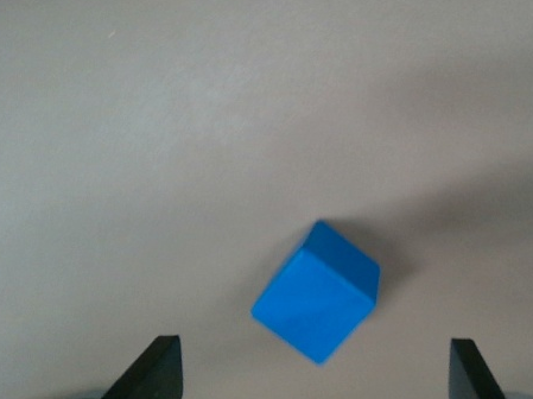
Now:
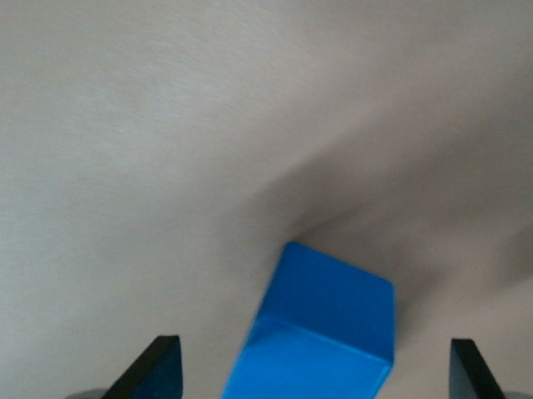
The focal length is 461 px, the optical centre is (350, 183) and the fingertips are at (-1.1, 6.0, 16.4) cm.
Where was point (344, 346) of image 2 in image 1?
[347, 284]
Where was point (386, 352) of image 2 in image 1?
[372, 293]
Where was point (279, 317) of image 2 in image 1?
[311, 255]
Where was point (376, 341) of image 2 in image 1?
[367, 287]
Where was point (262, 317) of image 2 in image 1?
[301, 252]
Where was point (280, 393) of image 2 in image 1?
[296, 308]
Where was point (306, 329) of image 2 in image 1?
[326, 266]
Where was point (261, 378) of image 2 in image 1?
[287, 294]
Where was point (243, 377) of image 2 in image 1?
[275, 291]
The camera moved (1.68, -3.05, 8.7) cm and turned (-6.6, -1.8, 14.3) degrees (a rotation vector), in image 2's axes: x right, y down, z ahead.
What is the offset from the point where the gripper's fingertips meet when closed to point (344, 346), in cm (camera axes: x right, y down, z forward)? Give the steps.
In image 1: (347, 284)
Lens distortion: small
Without the rotation = (347, 284) rotated by (6.6, 1.8, -14.3) degrees = (379, 226)
Disparity in y = 226 - 346 = -120 px
Pixels from centre = 226 - 183 = 43 px
Depth = (focal length * move down - pixels from centre * move ahead) / disparity = (461 * (-3.05) - 43 * 8.7) / (-120) = (-1406.05 - 374.1) / (-120) = -1780.15 / (-120) = 14.8 cm
Right of the camera = (x - centre x) * depth / focal length = (344 - 350) * 14.8 / 461 = -0.2 cm
Down from the camera = (y - centre y) * depth / focal length = (346 - 183) * 14.8 / 461 = 5.2 cm
From the fingertips = (right, down, depth) - fingertips = (-0.2, 5.2, 14.8) - (-1.1, 6.0, 16.4) = (0.9, -0.8, -1.6) cm
Is that point where the fingertips would close? yes
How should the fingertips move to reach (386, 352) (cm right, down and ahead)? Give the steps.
In image 1: (372, 293)
Lens distortion: small
Without the rotation = (372, 293) rotated by (6.6, 1.8, -14.3) degrees = (405, 228)
Disparity in y = 228 - 352 = -124 px
Pixels from centre = 228 - 183 = 45 px
Depth = (focal length * move down - pixels from centre * move ahead) / disparity = (461 * (-3.05) - 45 * 8.7) / (-124) = (-1406.05 - 391.5) / (-124) = -1797.55 / (-124) = 14.5 cm
Right of the camera = (x - centre x) * depth / focal length = (386 - 350) * 14.5 / 461 = 1.1 cm
Down from the camera = (y - centre y) * depth / focal length = (352 - 183) * 14.5 / 461 = 5.3 cm
From the fingertips = (right, down, depth) - fingertips = (1.1, 5.3, 14.5) - (-1.1, 6.0, 16.4) = (2.2, -0.7, -1.9) cm
Is that point where the fingertips would close? maybe
